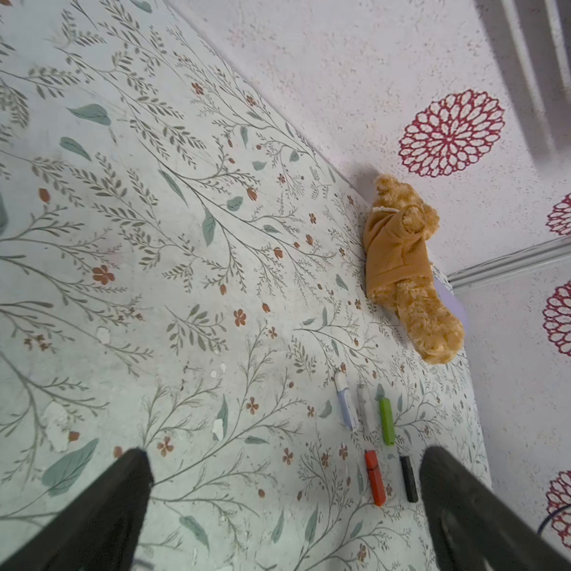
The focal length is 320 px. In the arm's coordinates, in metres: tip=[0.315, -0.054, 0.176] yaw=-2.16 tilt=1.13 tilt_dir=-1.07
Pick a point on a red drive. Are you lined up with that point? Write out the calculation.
Red drive: at (374, 474)
Spot straight below the gripper: (106, 459)
Gap right in the picture ≈ 0.320 m
Gap up in the picture ≈ -0.020 m
Picture right, in the arm's axes = (cos(yaw), sin(yaw)) = (cos(-2.16), sin(-2.16)) = (-0.556, -0.831)
Picture up, in the arm's axes = (-sin(yaw), cos(yaw)) = (0.831, -0.556)
Move = gap right · picture right + gap up · picture up = 0.320 · (-0.556, -0.831) + (-0.020) · (0.831, -0.556) = (-0.195, -0.255) m
New position = tip + move = (0.315, -0.054) + (-0.195, -0.255) = (0.120, -0.309) m
Distance to move = √((-0.195)² + (-0.255)²) = 0.321 m
Lined up (within 0.02 m)? 0.321 ≥ 0.02, so no
